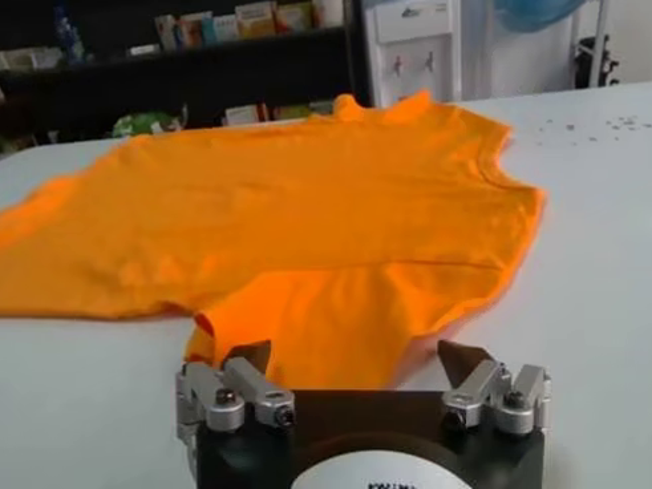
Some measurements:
- Give the pixel coordinates of a sleeve. If it isn't there, say "absent".
- column 316, row 312
